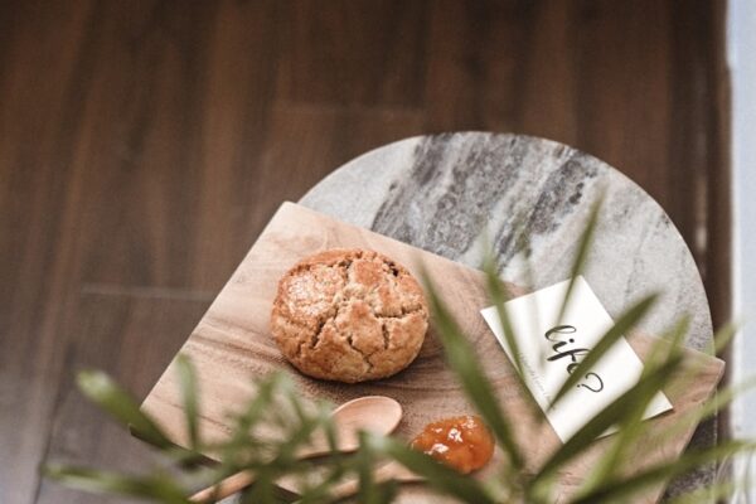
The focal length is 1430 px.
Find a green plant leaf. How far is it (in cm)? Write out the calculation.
Position in the image: (471, 374)
Opposite edges: (423, 271), (519, 468)
Size in pixels = sqrt((519 - 423)^2 + (468 - 271)^2) = 219 px
True size: about 9.9 cm
Depth = focal length * true size / size in pixels = 1430 * 9.9 / 219 = 64.6 cm
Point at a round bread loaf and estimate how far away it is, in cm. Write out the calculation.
Position in the image: (349, 315)
Opposite edges: (272, 311), (427, 320)
Size in pixels = sqrt((427 - 272)^2 + (320 - 311)^2) = 155 px
True size: about 10.2 cm
Depth = focal length * true size / size in pixels = 1430 * 10.2 / 155 = 94.1 cm
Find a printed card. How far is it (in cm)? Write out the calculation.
Position in the image: (568, 352)
Opposite edges: (521, 299), (644, 417)
Size in pixels = sqrt((644 - 521)^2 + (417 - 299)^2) = 170 px
True size: about 11.3 cm
Depth = focal length * true size / size in pixels = 1430 * 11.3 / 170 = 95.1 cm
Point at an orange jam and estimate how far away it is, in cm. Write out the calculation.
Position in the image: (458, 442)
Opposite edges: (412, 440), (493, 447)
Size in pixels = sqrt((493 - 412)^2 + (447 - 440)^2) = 81 px
True size: about 5.1 cm
Depth = focal length * true size / size in pixels = 1430 * 5.1 / 81 = 90.0 cm
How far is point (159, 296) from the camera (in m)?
1.326
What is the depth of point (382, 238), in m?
1.010
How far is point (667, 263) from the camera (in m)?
1.008
